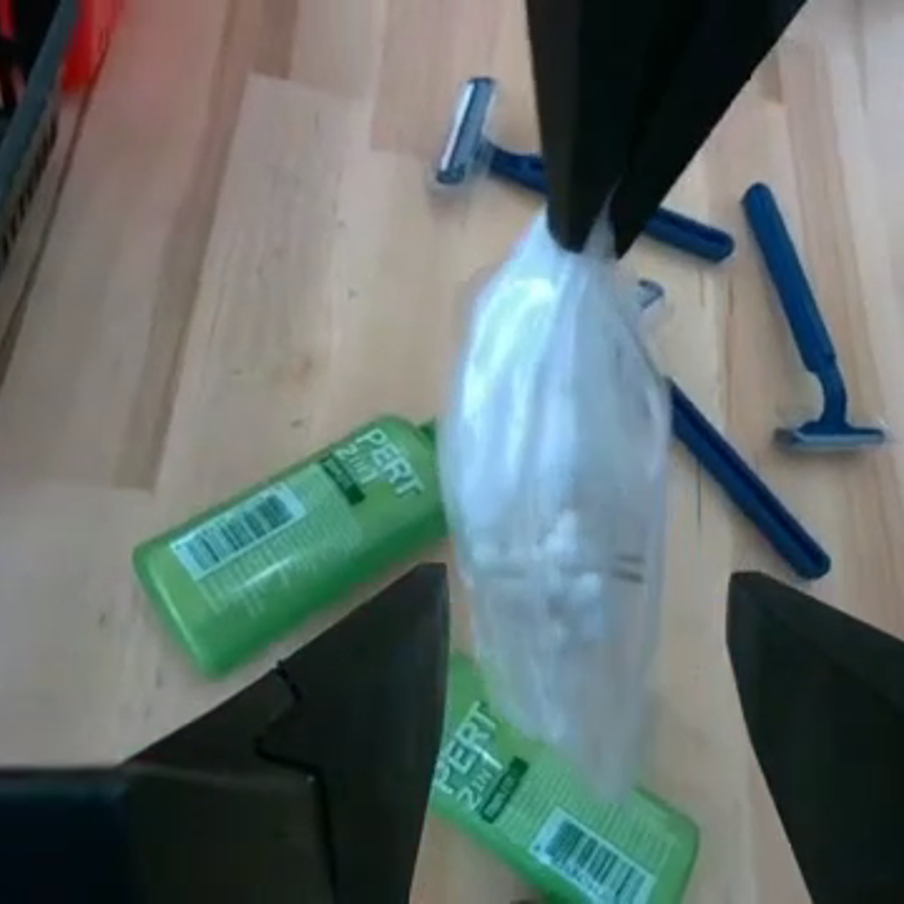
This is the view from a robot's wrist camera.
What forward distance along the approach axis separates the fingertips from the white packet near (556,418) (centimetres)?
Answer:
1.6 cm.
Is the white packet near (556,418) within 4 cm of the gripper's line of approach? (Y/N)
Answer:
Y.
